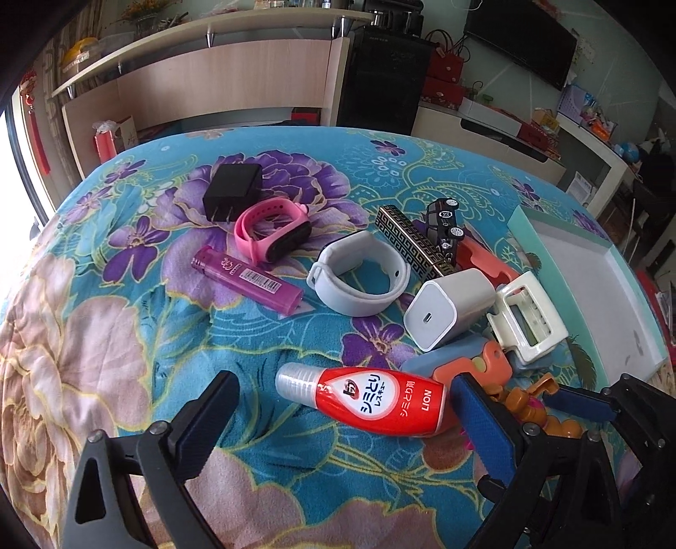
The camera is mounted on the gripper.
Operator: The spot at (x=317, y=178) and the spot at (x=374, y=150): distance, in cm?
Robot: The straight-line distance between the spot at (x=317, y=178) and the spot at (x=374, y=150) is 10.6 centimeters.
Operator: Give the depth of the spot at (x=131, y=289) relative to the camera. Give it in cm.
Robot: The range from the camera to the spot at (x=131, y=289) is 13.6 centimeters.
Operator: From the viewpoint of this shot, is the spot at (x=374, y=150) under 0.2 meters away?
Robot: no
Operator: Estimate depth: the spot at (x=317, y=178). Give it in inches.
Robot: In camera coordinates, the spot at (x=317, y=178) has a depth of 9.4 inches.
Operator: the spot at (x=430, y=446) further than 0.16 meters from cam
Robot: no
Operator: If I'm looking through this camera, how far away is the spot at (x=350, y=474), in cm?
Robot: Relative to the camera, the spot at (x=350, y=474) sits at a depth of 9.9 centimeters.
